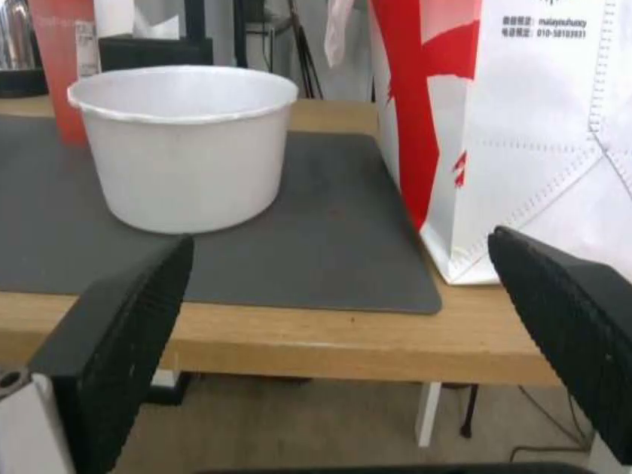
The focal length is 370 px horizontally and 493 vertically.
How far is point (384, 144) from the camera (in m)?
0.405
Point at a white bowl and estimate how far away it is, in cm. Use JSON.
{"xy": [187, 137], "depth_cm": 30.1}
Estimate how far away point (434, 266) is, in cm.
33.3
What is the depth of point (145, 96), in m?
0.469
